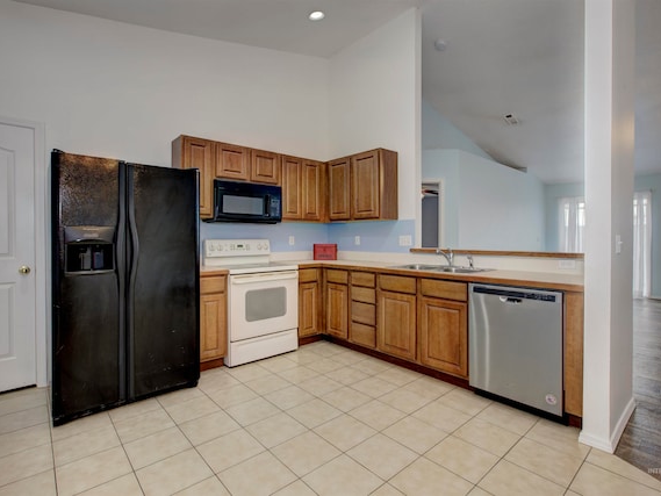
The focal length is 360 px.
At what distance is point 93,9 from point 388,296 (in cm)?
354

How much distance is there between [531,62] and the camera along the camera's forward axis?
4191 millimetres

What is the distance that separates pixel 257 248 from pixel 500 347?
258 centimetres

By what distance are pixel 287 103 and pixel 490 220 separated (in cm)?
414

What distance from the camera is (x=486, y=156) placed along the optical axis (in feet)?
23.2

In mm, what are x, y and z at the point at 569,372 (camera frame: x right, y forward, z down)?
(1468, 2201, 762)

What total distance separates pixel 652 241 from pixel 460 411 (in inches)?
288

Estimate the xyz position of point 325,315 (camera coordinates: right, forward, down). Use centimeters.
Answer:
(-5, 402, 75)

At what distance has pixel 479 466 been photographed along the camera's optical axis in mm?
1879

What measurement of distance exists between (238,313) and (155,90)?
228 cm

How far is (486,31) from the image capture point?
3.89m

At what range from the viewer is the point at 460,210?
5.66m

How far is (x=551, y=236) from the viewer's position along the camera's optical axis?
8.82 metres

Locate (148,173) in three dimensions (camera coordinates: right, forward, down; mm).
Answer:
(-1323, 2622, -540)

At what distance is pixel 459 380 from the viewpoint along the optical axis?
2856 mm

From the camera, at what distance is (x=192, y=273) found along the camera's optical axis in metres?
2.84

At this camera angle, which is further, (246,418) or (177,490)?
(246,418)

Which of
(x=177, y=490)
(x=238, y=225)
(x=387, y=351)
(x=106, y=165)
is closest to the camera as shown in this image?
(x=177, y=490)

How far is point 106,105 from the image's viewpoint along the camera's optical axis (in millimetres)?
3210

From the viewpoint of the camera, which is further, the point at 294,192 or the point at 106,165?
the point at 294,192

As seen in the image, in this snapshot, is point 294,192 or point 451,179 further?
point 451,179

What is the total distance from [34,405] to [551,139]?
7499mm

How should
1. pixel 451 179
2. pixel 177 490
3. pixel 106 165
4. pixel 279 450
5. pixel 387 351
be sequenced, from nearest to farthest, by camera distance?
pixel 177 490
pixel 279 450
pixel 106 165
pixel 387 351
pixel 451 179
